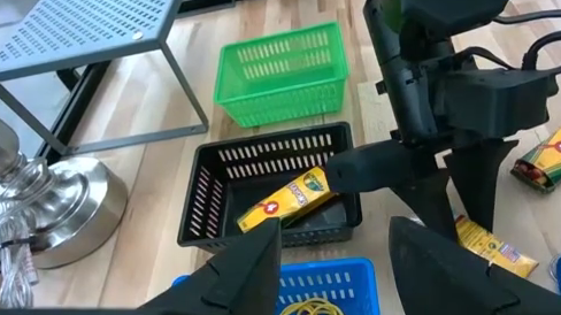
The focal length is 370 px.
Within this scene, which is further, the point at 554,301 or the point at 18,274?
the point at 18,274

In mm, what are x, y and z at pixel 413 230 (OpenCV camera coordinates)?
(34, 19, 92)

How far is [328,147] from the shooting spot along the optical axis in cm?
36.8

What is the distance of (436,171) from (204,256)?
0.227 meters

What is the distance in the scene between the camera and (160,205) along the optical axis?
16.41 inches

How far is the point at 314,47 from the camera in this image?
0.479 meters

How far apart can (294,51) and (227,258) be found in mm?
438

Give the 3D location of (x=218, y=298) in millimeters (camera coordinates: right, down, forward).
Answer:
(-10, 23, 61)

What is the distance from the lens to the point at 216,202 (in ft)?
1.250

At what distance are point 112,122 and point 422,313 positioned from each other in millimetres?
534

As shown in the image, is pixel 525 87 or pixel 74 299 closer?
pixel 525 87

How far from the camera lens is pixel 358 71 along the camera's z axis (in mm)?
476

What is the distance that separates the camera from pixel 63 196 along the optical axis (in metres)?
0.393

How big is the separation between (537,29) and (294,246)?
403 millimetres

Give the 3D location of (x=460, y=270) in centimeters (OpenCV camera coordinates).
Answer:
(3.5, 2.2, 6.9)

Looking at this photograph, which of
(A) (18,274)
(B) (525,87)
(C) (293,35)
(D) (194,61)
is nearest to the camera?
(B) (525,87)

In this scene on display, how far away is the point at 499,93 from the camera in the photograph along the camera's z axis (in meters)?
0.204

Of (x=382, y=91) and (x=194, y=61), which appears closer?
(x=382, y=91)

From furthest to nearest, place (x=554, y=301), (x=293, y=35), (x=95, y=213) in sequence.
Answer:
(x=293, y=35) > (x=95, y=213) > (x=554, y=301)

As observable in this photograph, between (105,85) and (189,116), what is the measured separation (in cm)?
19.6

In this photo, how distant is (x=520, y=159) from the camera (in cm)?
32.0

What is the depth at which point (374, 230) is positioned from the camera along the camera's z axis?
331 millimetres

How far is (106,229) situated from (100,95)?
10.58 inches
